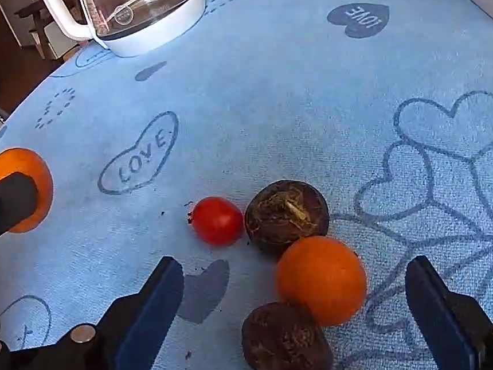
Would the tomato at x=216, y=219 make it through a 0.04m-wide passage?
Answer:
yes
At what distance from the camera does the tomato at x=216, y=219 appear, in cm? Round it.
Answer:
Maybe 17cm.
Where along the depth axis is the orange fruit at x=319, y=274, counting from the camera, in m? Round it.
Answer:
0.13m, roughly.
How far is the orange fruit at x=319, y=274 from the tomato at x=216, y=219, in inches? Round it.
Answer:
Roughly 3in.
